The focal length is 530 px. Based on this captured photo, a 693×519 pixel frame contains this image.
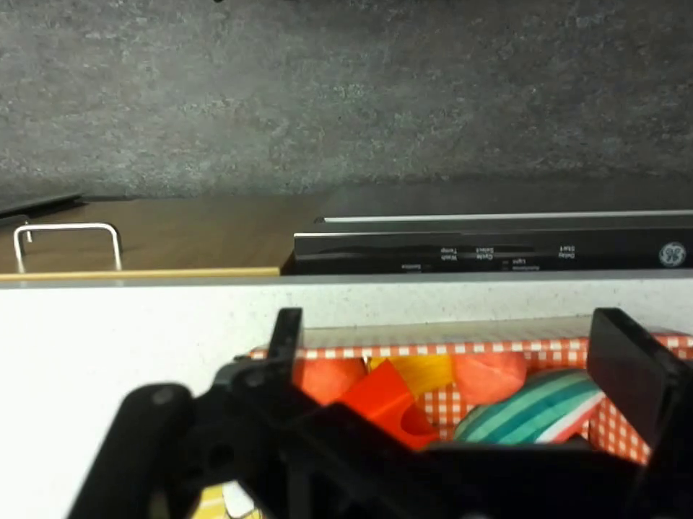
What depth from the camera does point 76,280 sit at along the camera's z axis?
1.441 ft

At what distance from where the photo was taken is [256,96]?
123.2 centimetres

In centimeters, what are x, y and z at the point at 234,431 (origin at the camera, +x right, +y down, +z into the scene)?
(-2.4, 3.7, 11.3)

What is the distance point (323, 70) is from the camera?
1207 millimetres

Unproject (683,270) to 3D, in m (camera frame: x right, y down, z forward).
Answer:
(0.254, 0.008, 0.403)

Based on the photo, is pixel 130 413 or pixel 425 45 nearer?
pixel 130 413

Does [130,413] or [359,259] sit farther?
[359,259]

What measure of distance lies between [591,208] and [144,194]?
1066 mm

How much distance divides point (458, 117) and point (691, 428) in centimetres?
118.5

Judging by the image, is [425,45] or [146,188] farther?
[146,188]

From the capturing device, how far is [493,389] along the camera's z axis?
1.159 feet

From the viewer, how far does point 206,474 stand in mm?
114

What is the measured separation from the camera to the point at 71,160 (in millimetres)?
1302

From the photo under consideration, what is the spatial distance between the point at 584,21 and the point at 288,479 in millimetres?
1290

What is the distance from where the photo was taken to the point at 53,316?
0.421 m

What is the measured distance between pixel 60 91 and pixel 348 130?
2.298 ft

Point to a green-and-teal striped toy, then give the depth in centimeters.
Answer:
(529, 406), 35.3 centimeters

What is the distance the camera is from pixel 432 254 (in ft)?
1.481
